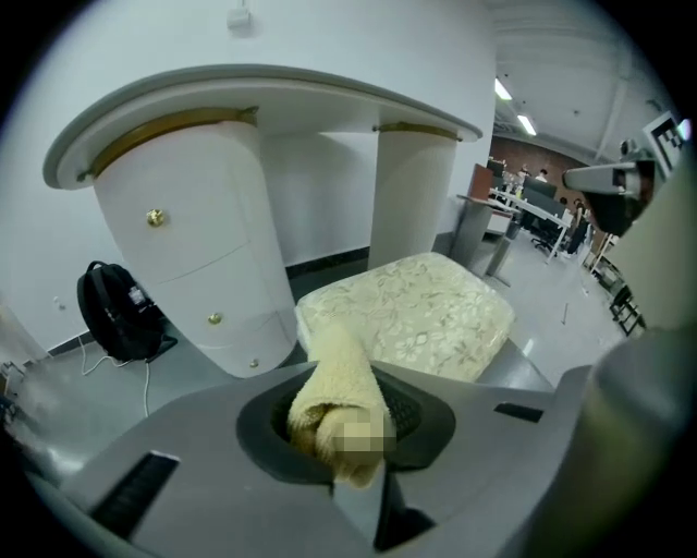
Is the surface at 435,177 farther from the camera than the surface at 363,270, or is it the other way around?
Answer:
surface at 363,270
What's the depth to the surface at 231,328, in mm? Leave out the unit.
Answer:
338
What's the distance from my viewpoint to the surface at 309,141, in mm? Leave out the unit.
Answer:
591
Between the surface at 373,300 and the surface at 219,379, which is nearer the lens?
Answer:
surface at 373,300
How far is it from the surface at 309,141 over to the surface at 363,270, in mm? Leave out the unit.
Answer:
754
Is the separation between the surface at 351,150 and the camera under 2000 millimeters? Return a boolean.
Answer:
true
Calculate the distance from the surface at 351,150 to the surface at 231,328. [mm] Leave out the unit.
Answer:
877
